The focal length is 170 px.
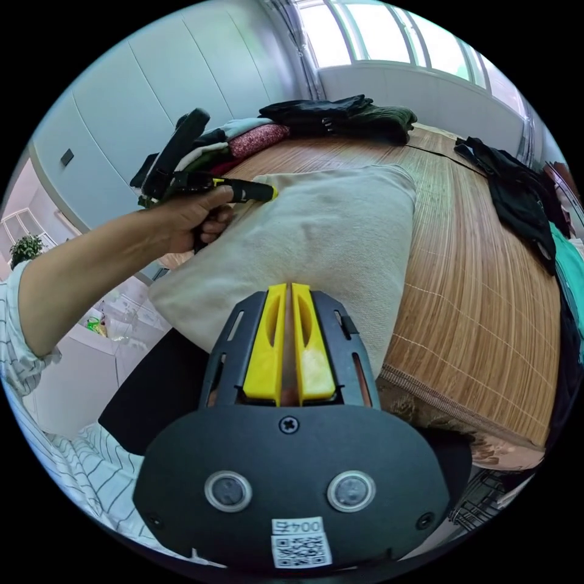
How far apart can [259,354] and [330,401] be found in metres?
0.037

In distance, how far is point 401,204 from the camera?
19.3 cm

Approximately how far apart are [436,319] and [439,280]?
0.198 ft

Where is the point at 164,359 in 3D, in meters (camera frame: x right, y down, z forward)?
(-0.184, 0.088, 0.192)

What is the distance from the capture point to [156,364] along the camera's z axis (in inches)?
7.36

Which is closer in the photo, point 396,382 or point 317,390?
point 317,390

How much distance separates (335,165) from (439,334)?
1.593ft

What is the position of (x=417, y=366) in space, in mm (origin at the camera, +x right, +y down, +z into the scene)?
(135, 76, 148)

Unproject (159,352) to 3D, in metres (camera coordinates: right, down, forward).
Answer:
(-0.201, 0.083, 0.200)

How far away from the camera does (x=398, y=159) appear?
0.365 metres

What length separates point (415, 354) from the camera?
0.155 m

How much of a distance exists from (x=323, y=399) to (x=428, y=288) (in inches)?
8.52

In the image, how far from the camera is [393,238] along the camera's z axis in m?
0.167

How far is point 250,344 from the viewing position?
0.078 m

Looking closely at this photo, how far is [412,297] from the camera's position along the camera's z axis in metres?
0.187

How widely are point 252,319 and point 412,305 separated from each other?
194 millimetres

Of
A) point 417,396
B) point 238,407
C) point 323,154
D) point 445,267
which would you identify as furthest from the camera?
point 323,154

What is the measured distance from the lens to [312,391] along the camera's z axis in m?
0.061

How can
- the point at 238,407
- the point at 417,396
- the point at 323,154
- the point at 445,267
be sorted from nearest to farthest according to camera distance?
1. the point at 238,407
2. the point at 417,396
3. the point at 445,267
4. the point at 323,154

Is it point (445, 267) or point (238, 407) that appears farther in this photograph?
point (445, 267)

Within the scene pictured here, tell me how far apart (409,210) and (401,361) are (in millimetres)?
205

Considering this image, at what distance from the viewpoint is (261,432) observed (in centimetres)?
4.2

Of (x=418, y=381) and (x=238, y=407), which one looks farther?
(x=418, y=381)
